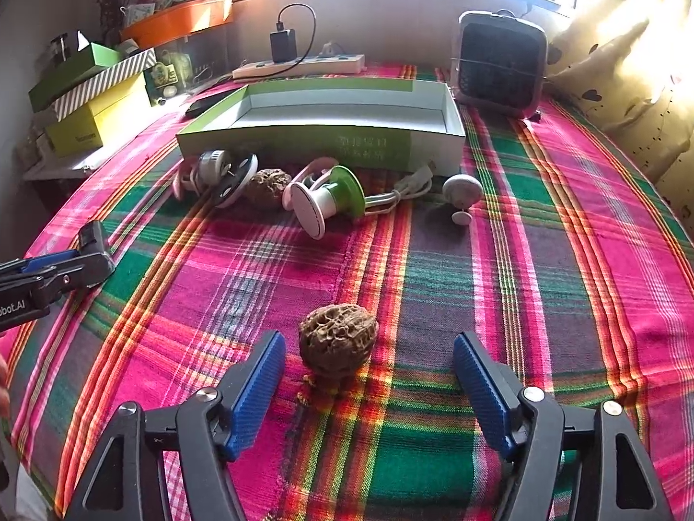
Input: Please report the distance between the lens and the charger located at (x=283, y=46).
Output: About 43.0cm from the camera.
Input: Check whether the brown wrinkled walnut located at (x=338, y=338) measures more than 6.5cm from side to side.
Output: No.
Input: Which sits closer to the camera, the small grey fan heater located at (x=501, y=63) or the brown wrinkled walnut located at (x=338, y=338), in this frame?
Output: It's the brown wrinkled walnut.
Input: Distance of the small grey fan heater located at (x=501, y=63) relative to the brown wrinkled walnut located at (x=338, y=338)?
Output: That's roughly 34.4cm.
